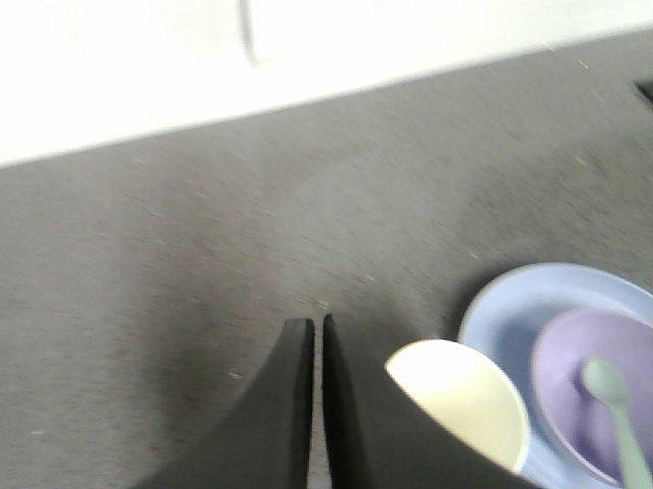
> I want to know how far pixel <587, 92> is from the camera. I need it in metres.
approximately 0.670 metres
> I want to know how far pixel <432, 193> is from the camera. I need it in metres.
approximately 0.562 metres
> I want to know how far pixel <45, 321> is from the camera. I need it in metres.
approximately 0.467 metres
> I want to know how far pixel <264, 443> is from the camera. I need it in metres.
approximately 0.069 metres
